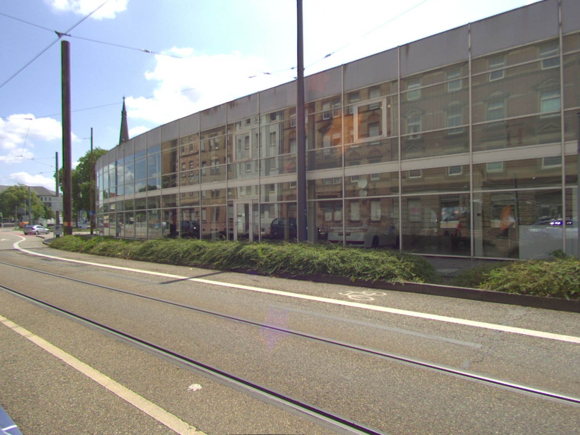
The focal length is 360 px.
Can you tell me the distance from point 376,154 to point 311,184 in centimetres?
357

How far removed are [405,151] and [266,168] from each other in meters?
6.17

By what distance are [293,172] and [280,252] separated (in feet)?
20.8

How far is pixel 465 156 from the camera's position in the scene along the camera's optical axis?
37.3 feet

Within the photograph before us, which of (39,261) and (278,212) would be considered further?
(278,212)

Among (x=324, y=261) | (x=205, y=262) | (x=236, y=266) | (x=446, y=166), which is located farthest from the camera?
(x=446, y=166)

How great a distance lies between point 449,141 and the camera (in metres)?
11.6

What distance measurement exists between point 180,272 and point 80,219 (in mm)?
76482

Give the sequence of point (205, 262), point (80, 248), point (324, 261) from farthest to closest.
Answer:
point (80, 248), point (205, 262), point (324, 261)

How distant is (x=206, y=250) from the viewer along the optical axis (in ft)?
38.2

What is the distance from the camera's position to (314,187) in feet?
52.3

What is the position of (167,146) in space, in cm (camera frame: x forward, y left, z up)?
(2259, 781, 437)

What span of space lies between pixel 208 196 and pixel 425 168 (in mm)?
12370

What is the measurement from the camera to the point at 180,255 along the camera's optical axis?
12028mm

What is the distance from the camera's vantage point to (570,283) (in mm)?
6073

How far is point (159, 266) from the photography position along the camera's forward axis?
11388 millimetres

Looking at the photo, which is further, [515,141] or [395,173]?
[395,173]

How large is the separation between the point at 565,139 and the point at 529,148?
0.79 meters

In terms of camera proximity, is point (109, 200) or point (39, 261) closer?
point (39, 261)

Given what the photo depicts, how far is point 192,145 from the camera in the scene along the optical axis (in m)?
19.7

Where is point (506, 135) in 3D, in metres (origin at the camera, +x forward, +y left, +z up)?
(10.82, -6.19, 2.31)

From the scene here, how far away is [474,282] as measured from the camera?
725 centimetres

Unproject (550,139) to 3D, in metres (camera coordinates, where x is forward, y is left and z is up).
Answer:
(10.21, -6.99, 2.05)
